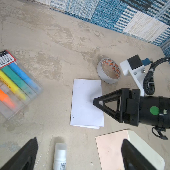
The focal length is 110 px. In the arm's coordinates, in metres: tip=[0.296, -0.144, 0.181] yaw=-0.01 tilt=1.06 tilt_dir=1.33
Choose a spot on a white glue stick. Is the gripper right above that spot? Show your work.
White glue stick: pixel (59, 166)
Going straight down, the gripper lands at: (47, 151)
Gap right in the picture ≈ 0.022 m
Gap up in the picture ≈ -0.022 m
Picture right, in the arm's axes = (cos(yaw), sin(yaw)) = (cos(-0.01), sin(-0.01)) = (1.000, -0.010)
Picture up, in the arm's axes = (-sin(yaw), cos(yaw)) = (0.010, 1.000)
Move = gap right * picture right + gap up * picture up = 0.022 * (1.000, -0.010) + (-0.022) * (0.010, 1.000) = (0.022, -0.022) m
Goal = tip + move = (0.296, -0.144) + (0.022, -0.022) = (0.318, -0.166) m
Length of the move = sqrt(0.022^2 + (-0.022)^2) = 0.031 m
Lined up (within 0.02 m)? 0.031 >= 0.02, so no
